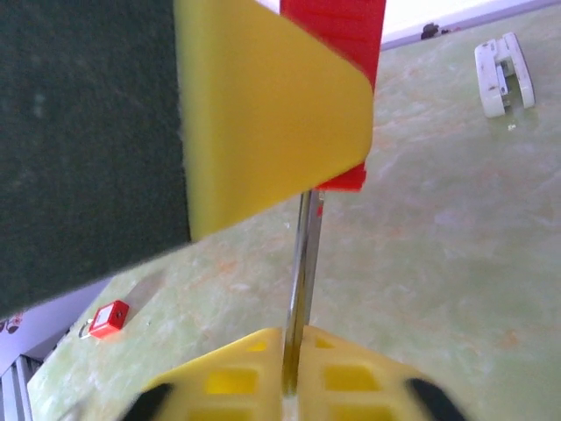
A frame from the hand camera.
Would a sideways shift to the camera's left take the gripper toward or away from the padlock at 109,320?
Answer:
toward
If this photo were rotated 90 degrees counterclockwise, would the key at 304,264 be above or below the padlock at 109,320?
Answer:
above
Should the photographer's focus distance for the key at 304,264 be set farther or nearer compared with that for the padlock at 109,320?
Answer:
nearer
